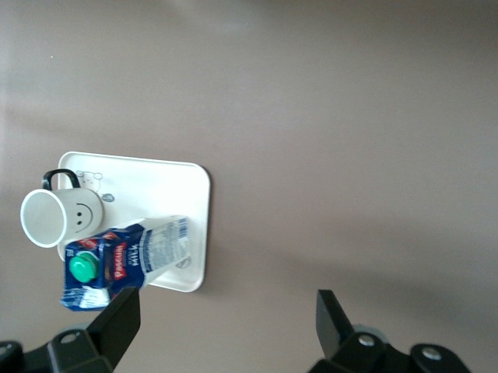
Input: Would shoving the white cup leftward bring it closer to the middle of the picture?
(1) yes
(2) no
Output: (2)
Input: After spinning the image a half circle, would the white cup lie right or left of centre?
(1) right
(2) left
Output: (1)
